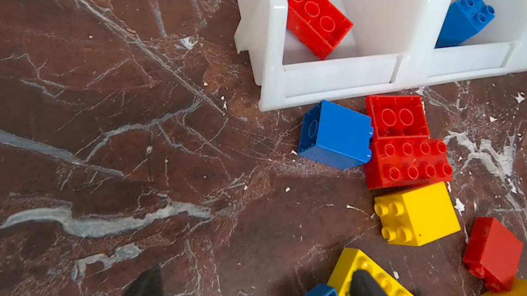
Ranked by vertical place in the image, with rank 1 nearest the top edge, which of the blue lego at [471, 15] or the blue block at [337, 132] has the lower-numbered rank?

The blue lego.

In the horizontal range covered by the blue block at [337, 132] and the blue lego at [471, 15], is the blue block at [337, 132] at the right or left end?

Left.

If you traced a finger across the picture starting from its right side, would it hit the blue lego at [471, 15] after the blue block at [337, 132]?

No.

